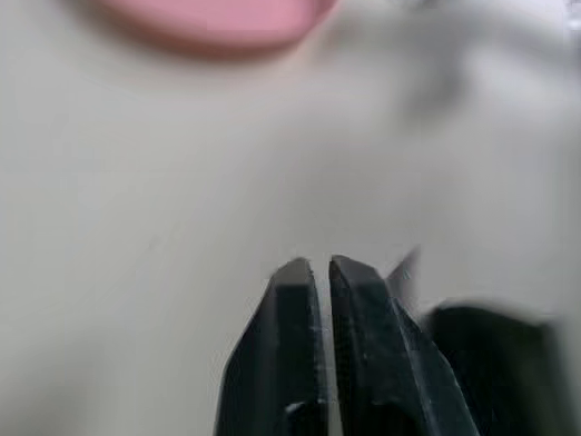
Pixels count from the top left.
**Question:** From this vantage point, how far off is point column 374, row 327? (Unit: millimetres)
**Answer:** 68 mm.

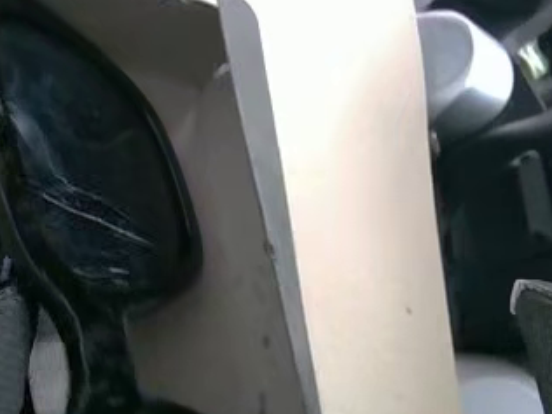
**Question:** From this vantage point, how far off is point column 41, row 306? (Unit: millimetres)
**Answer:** 96 mm.

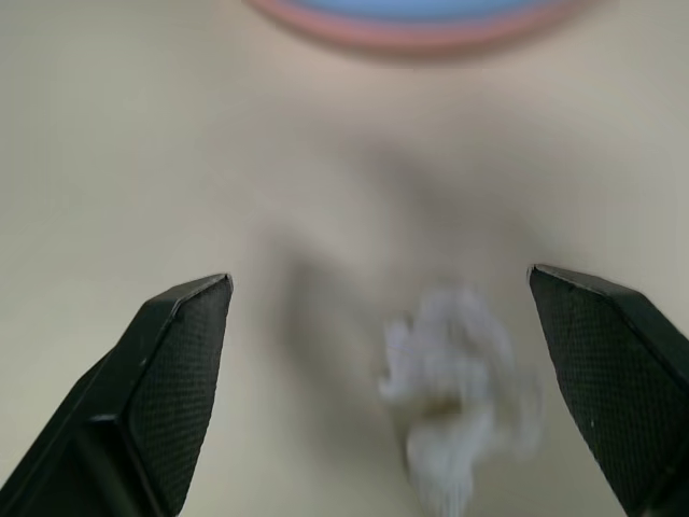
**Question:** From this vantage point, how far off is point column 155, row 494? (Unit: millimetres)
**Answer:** 61 mm.

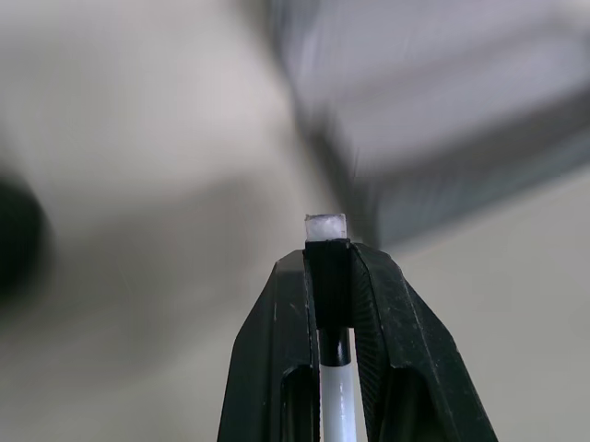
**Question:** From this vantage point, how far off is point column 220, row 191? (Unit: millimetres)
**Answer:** 142 mm.

